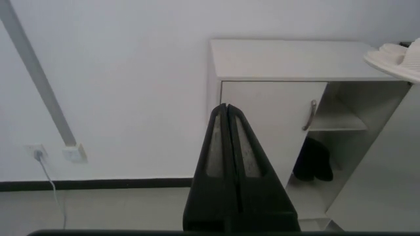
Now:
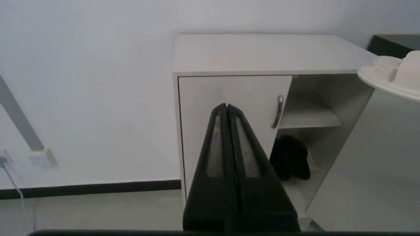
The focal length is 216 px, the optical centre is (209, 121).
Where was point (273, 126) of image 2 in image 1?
[304, 129]
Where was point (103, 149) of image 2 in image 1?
[131, 146]
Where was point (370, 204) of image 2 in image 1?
[395, 208]
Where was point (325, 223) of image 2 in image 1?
[345, 224]
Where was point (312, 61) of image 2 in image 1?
[344, 68]
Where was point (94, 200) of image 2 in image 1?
[119, 194]
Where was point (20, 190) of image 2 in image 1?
[52, 182]
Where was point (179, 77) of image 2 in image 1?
[223, 81]
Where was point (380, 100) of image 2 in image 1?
[408, 107]
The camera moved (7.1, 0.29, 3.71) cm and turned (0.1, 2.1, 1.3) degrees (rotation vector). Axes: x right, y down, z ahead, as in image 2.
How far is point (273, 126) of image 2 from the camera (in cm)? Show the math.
Match in image 1: (304, 129)
Lens distortion: small
Corrected for the turn = (304, 129) rotated by (-0.1, -2.1, -1.3) degrees = (295, 127)
Disparity in x = 295 - 273 = 22 px
Pixels from centre = 295 - 209 = 86 px
Depth = (focal length · move right - pixels from centre · move ahead) / disparity = (216 · 7.1 - 86 · 3.71) / 22 = (1533.6 - 319.06) / 22 = 1214.54 / 22 = 55.2 cm
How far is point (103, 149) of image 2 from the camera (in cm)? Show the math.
Match in image 1: (131, 146)
Lens distortion: small
Corrected for the turn = (131, 146) rotated by (-0.1, -2.1, -1.3) degrees = (123, 149)
Disparity in x = 123 - 103 = 20 px
Pixels from centre = 123 - 209 = -86 px
Depth = (focal length · move right - pixels from centre · move ahead) / disparity = (216 · 7.1 - (-86) · 3.71) / 20 = (1533.6 - (-319.06)) / 20 = 1852.66 / 20 = 92.6 cm
